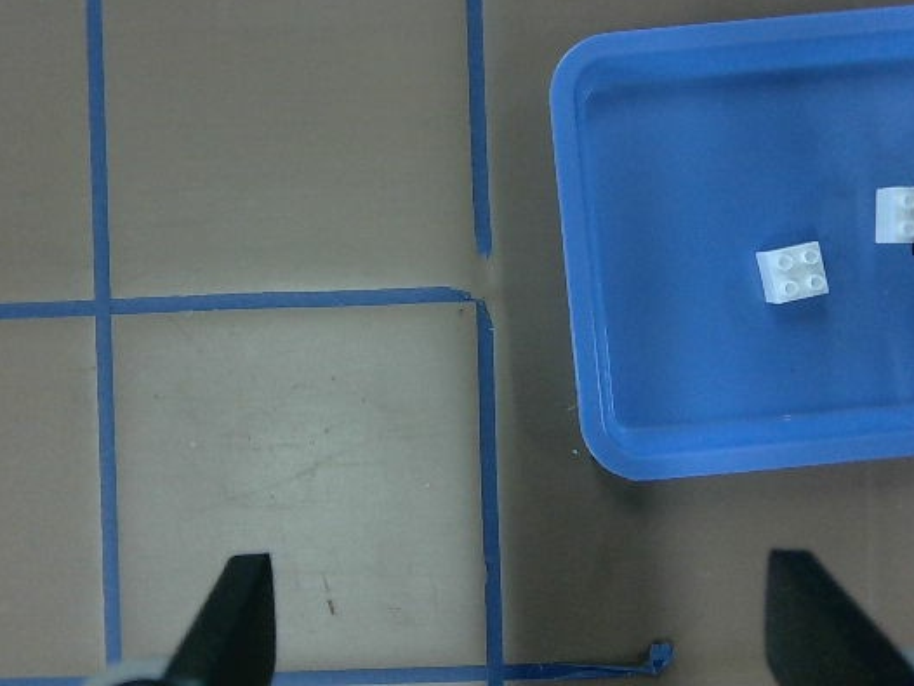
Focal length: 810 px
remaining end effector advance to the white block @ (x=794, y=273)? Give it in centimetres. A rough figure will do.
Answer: That'd be 33 centimetres.
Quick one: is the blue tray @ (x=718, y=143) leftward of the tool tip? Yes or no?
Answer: No.
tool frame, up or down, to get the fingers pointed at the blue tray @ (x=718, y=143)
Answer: Move up.
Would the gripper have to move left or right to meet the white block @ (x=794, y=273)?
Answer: I'm going with right.
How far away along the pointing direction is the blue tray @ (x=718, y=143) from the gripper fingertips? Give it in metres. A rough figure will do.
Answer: 0.36 metres forward.
